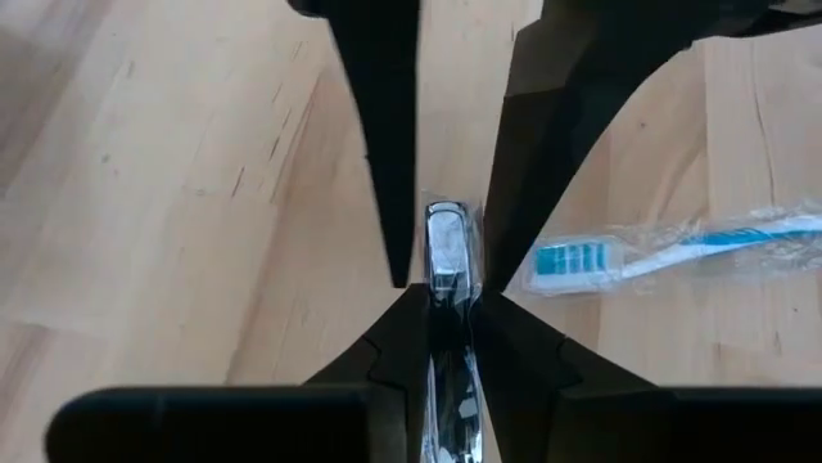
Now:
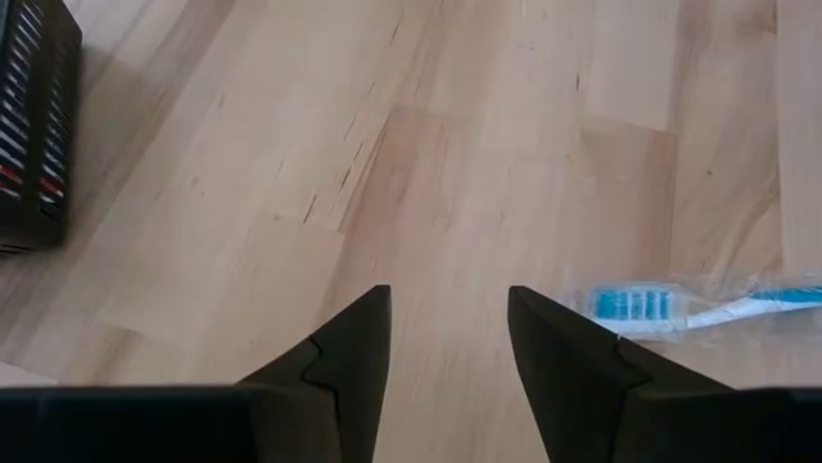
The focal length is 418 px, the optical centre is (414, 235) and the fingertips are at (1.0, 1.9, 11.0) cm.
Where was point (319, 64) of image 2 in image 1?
[239, 25]
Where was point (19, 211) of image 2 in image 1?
out of view
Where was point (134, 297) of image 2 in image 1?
[42, 289]
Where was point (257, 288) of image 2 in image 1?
[185, 269]
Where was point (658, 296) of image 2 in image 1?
[595, 248]
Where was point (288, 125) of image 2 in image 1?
[208, 92]
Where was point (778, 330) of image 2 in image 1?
[705, 273]
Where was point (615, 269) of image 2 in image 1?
[555, 225]
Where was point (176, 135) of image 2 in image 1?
[79, 109]
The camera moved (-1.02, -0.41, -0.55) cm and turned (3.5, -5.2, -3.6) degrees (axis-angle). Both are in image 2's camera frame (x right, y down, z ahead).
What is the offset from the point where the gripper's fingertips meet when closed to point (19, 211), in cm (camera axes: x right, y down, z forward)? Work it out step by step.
Match in image 1: out of view, so can't triangulate
Depth ≈ 16.0 cm
Right of the camera ≈ -15.3 cm
Down from the camera ≈ -0.9 cm
From the fingertips = (right, down, depth) - fingertips = (-15.3, -0.9, 16.0) - (1.0, 1.9, 11.0) = (-16.3, -2.8, 5.0) cm
Between the fingers? no
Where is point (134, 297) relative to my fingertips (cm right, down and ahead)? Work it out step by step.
Match in image 1: (42, 289)
Lens distortion: small
Corrected for the turn = (42, 289) rotated by (-3.5, 5.2, 3.6) degrees = (99, 289)
Shift in x = 99 - 134 = -35 px
Pixels from centre = 99 - 414 = -315 px
Depth = (focal length × move right - pixels from centre × move ahead) / shift = (418 × (-1.02) - (-315) × (-0.55)) / (-35) = (-426.36 - 173.25) / (-35) = -599.61 / (-35) = 17.1 cm
Right of the camera ≈ -11.6 cm
Down from the camera ≈ 2.6 cm
From the fingertips = (right, down, depth) - fingertips = (-11.6, 2.6, 17.1) - (1.0, 1.9, 11.0) = (-12.6, 0.7, 6.1) cm
Between the fingers? no
